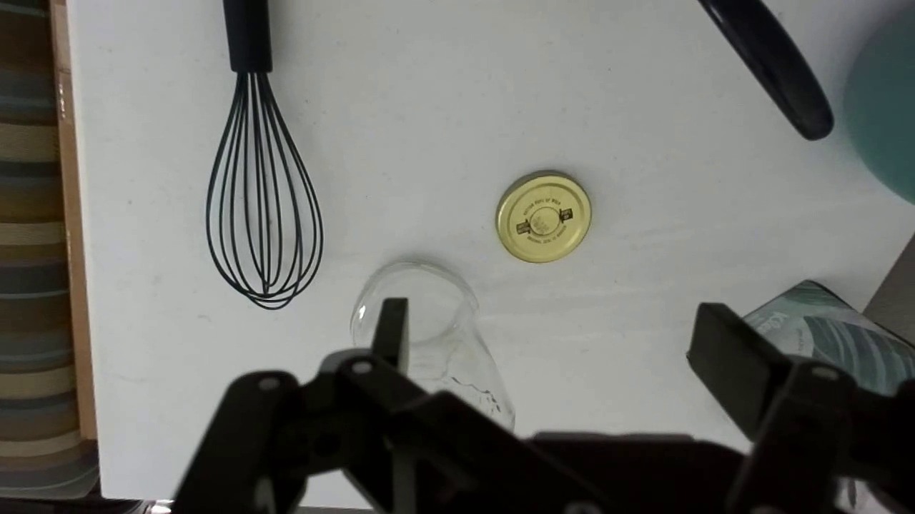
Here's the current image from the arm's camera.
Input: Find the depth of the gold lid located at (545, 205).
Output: about 36.0 centimeters
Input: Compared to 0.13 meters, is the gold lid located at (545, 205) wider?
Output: nope
